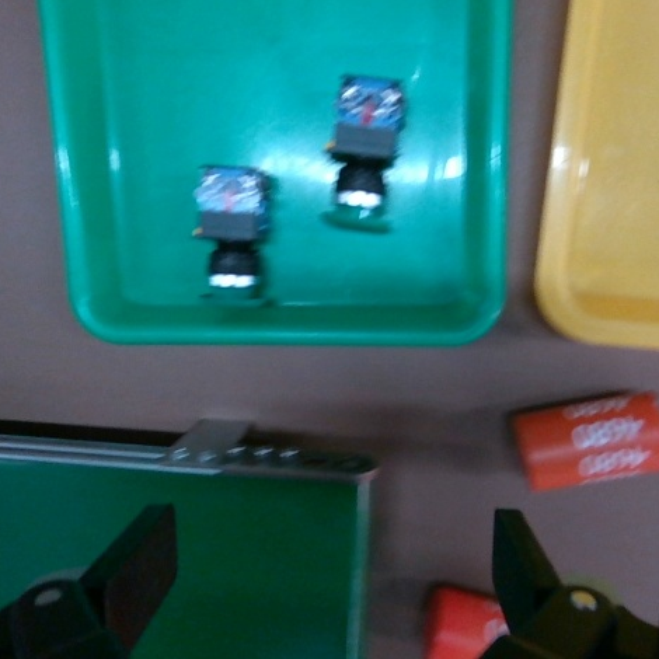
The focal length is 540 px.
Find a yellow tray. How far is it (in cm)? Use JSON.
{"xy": [654, 260], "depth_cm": 31.4}
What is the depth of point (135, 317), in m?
0.329
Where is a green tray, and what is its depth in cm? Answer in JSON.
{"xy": [173, 80], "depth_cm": 31.6}
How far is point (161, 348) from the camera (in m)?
0.346
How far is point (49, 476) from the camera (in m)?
0.288
